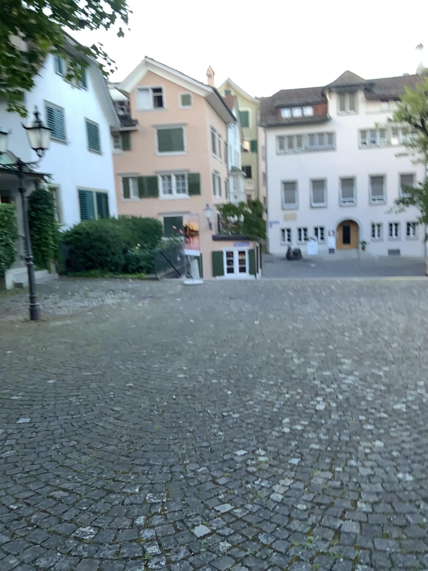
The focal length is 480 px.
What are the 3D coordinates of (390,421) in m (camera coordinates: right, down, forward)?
(1.33, 1.07, 3.58)

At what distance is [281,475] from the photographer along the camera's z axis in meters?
2.76

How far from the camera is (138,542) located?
220 cm

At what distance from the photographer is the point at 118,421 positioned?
147 inches

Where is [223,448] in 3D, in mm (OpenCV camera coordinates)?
(66, 1125, 3178)

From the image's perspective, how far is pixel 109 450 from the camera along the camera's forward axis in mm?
3199

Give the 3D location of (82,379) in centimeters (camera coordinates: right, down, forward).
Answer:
(-133, 102, 487)

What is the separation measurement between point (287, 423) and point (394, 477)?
38.0 inches

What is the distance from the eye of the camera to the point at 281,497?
2516 millimetres

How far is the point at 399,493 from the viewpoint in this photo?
2555mm

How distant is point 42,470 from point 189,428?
3.50 ft

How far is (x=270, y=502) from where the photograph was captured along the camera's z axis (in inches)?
97.5

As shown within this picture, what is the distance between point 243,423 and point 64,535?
163cm

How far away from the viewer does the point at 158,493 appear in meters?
2.62

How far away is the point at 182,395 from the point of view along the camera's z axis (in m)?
4.34
